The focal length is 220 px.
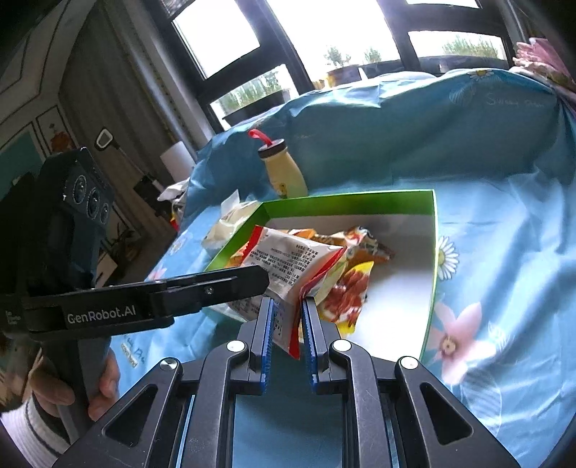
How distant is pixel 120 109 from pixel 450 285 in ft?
6.47

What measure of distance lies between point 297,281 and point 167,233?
222.4 cm

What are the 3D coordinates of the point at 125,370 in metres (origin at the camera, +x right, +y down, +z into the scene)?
(-0.293, 0.228, 0.280)

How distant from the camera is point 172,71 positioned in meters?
0.93

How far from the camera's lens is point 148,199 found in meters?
1.22

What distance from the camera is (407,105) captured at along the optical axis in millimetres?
334

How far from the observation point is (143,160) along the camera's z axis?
136.6 cm

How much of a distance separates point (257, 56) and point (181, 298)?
4.282 ft

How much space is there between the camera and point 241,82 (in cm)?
101.5

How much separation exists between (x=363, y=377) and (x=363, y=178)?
423mm

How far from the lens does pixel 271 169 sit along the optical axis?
43.4 centimetres

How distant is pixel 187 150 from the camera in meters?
1.11

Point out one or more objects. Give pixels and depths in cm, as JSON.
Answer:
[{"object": "yellow bear bottle", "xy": [284, 173], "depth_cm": 43.5}, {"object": "white snack packet", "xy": [288, 259], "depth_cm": 13.9}, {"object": "tissue pack", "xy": [230, 223], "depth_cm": 40.2}, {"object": "green box", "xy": [346, 202], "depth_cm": 28.8}]

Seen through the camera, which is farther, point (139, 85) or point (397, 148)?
point (139, 85)

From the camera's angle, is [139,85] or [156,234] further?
[156,234]

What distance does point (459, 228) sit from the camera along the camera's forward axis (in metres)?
0.23

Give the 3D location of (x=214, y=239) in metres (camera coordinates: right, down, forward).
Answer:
(-0.133, -0.012, 0.396)

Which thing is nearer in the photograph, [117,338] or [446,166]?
[446,166]
